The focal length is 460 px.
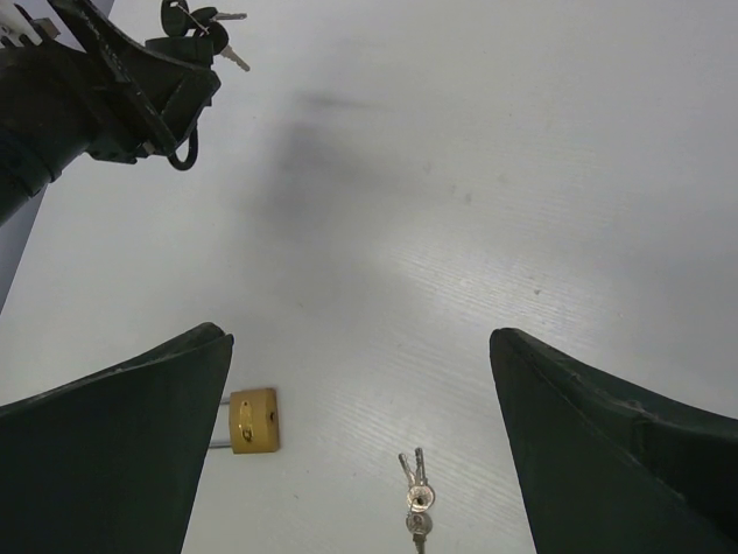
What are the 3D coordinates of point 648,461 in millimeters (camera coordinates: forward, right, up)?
(67, 41, -27)

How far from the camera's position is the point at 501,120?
14.68 inches

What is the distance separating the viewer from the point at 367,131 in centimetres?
43.0

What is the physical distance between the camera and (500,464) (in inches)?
13.03

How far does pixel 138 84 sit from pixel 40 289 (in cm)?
50.0

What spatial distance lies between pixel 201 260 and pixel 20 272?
366 millimetres

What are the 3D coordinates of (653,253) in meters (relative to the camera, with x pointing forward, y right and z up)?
(0.310, 0.194, 0.016)

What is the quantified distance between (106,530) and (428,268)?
1.050 feet

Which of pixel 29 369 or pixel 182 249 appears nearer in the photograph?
pixel 182 249

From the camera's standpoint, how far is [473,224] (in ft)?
1.211

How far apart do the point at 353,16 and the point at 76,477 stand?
19.28 inches

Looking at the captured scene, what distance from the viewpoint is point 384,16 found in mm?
443

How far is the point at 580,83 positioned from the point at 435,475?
32.1cm

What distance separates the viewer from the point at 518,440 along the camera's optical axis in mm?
122

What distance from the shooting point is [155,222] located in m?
0.545

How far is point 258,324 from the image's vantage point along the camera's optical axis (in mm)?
449

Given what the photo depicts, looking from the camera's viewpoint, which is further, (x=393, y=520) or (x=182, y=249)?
(x=182, y=249)

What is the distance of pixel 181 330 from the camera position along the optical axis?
1.628ft

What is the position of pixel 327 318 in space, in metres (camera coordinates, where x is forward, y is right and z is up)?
(0.416, -0.038, -0.038)

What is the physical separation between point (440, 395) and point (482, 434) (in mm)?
42

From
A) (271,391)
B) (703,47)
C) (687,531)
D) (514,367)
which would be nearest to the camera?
(687,531)

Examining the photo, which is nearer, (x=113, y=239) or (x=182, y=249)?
(x=182, y=249)

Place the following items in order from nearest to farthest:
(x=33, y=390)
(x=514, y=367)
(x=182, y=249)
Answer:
(x=514, y=367)
(x=182, y=249)
(x=33, y=390)
